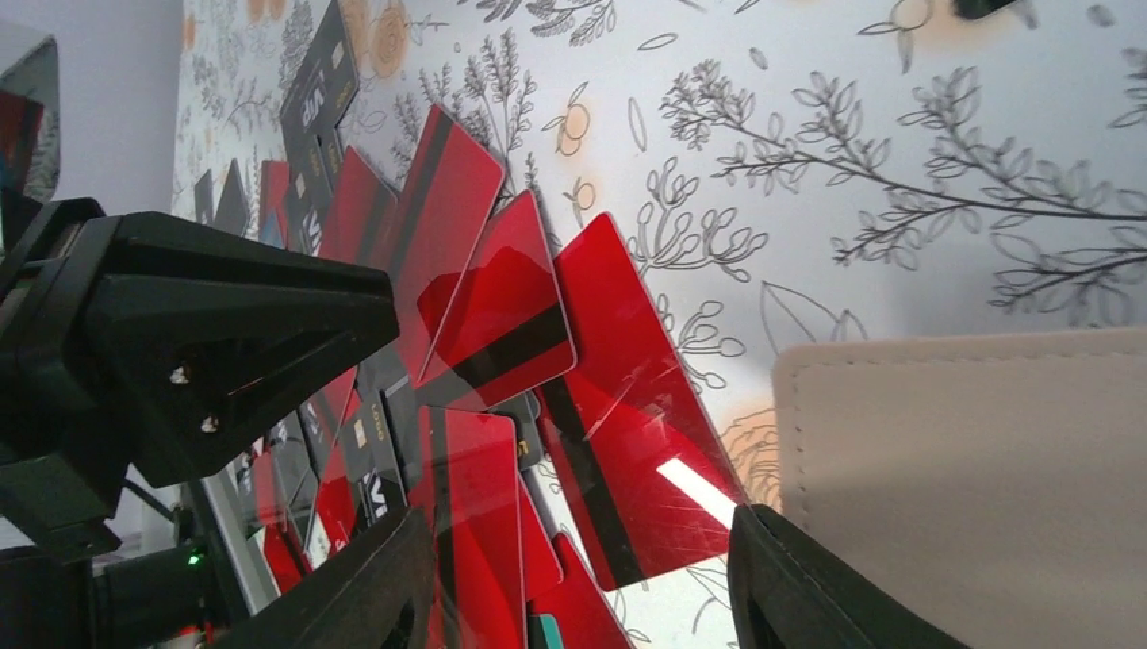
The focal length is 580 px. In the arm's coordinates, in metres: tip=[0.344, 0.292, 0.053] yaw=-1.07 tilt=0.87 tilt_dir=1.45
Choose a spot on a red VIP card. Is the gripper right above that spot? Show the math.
Red VIP card: pixel (651, 487)
Where the gripper would land: (729, 487)
Offset right in the image ≈ -0.022 m
Offset up in the image ≈ -0.004 m
Image right, in the arm's axes = (cos(yaw), sin(yaw)) = (cos(-1.07), sin(-1.07)) = (0.480, -0.877)
Image up, in the arm's axes = (-sin(yaw), cos(yaw)) = (0.877, 0.480)
Move = offset right × image right + offset up × image up = -0.022 × (0.480, -0.877) + (-0.004) × (0.877, 0.480) = (-0.014, 0.017) m
Goal = tip + move = (0.344, 0.292) + (-0.014, 0.017) = (0.330, 0.309) m
Length of the move = √((-0.014)² + 0.017²) = 0.022 m
Lined up (within 0.02 m)? 0.022 ≥ 0.02, so no
